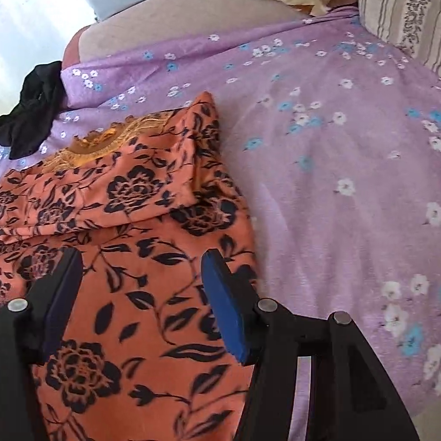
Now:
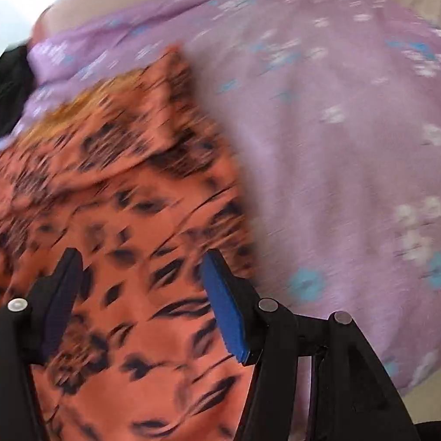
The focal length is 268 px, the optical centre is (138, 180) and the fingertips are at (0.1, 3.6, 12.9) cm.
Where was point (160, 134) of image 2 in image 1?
[186, 189]
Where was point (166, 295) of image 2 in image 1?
[176, 338]
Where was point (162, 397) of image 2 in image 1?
[163, 422]
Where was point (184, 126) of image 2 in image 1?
[210, 183]
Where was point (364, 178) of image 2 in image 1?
[363, 252]
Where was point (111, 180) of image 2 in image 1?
[135, 225]
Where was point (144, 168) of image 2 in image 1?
[168, 220]
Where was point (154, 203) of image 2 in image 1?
[173, 255]
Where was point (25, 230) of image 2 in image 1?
[50, 260]
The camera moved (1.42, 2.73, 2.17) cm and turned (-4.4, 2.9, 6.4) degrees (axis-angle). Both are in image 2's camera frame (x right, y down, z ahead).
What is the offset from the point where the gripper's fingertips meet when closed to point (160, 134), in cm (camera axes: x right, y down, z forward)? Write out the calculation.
In image 1: (186, 189)
Lens distortion: small
Corrected for the turn = (186, 189) rotated by (4.4, -2.9, -6.4) degrees = (172, 164)
Disparity in y = 164 - 134 = 30 px
Pixels from centre = 164 - 180 = -16 px
Depth = (focal length · move down - pixels from centre · move ahead) / disparity = (268 · 2.73 - (-16) · 2.17) / 30 = (731.64 - (-34.72)) / 30 = 766.36 / 30 = 25.5 cm
Right of the camera = (x - centre x) · depth / focal length = (160 - 138) · 25.5 / 268 = 2.1 cm
Down from the camera = (y - centre y) · depth / focal length = (134 - 180) · 25.5 / 268 = -4.4 cm
From the fingertips = (right, down, depth) - fingertips = (2.1, -4.4, 25.5) - (0.1, 3.6, 12.9) = (2.0, -8.0, 12.6) cm
Between the fingers? no
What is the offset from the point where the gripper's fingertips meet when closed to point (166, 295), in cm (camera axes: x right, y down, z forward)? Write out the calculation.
In image 1: (176, 338)
Lens distortion: too large to triangulate
Estimated depth ≈ 17.1 cm
Right of the camera ≈ 1.9 cm
Down from the camera ≈ 7.8 cm
From the fingertips = (right, down, depth) - fingertips = (1.9, 7.8, 17.1) - (0.1, 3.6, 12.9) = (1.8, 4.2, 4.2) cm
Between the fingers? no
